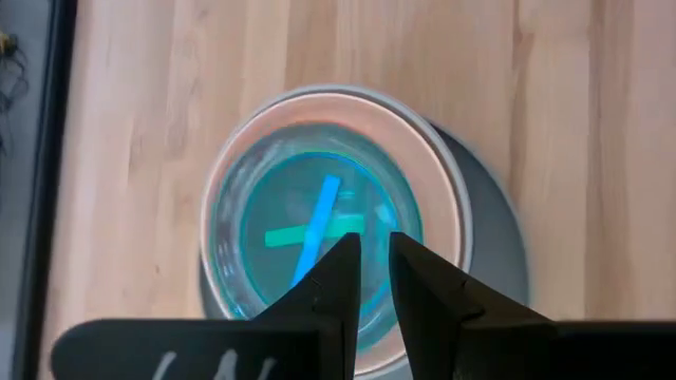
<question>lateral/vertical alignment correction for the large grey plate at (499,268)
Round it. Spell it out.</question>
<answer>right nine centimetres, down seven centimetres</answer>
<question>The gripper tips — how far from the green strip at (349,223)? Round it. Spell it out.</question>
<answer>twelve centimetres</answer>
<question>Distance from the jaw tips to the large grey plate at (499,268) along the approach axis? Round it. Spell it out.</question>
<answer>ten centimetres</answer>
